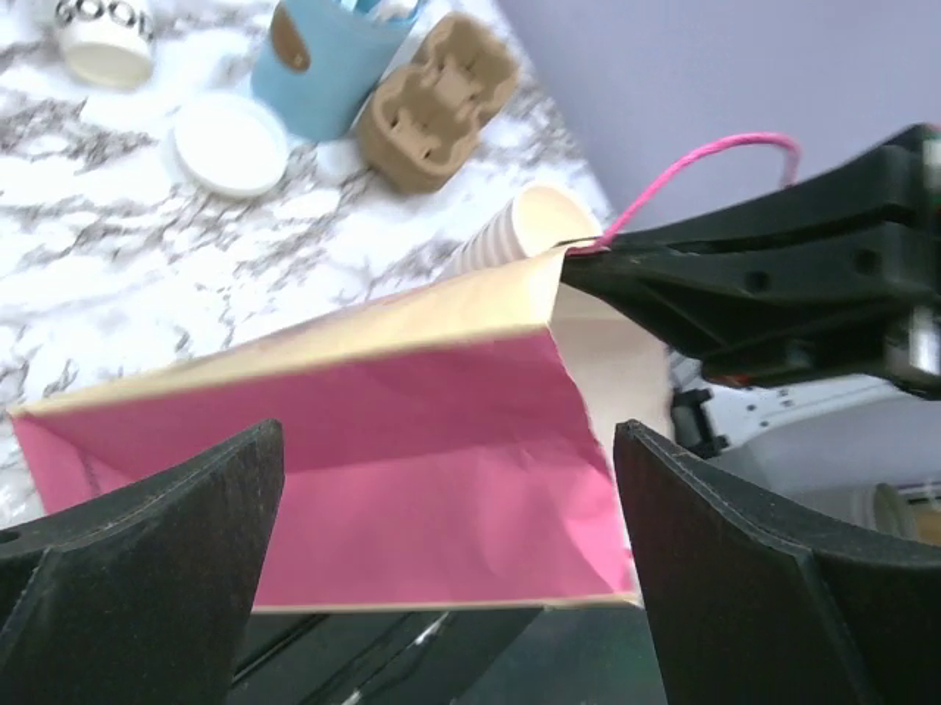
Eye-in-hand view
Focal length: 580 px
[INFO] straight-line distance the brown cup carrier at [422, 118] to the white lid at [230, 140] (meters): 0.198
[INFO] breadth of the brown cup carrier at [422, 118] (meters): 0.104
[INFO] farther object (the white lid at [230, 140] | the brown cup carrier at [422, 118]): brown cup carrier
